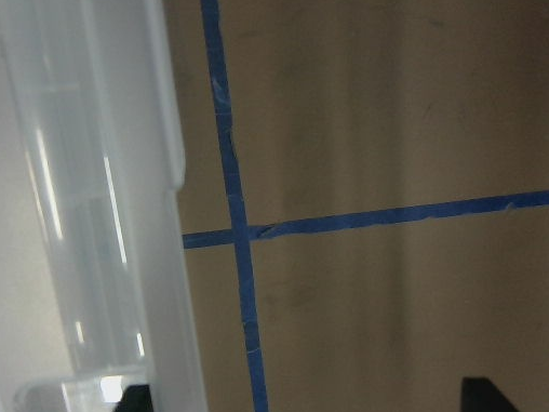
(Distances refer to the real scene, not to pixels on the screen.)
Distance (the spot at pixel (x=546, y=160), the spot at pixel (x=504, y=268)):
76 millimetres
the spot at pixel (x=546, y=160) observed depth:
321 millimetres
camera depth of the spot at pixel (x=504, y=268):
340 millimetres
farther item, the spot at pixel (x=394, y=4) vs the spot at pixel (x=540, y=239):
The spot at pixel (x=540, y=239)
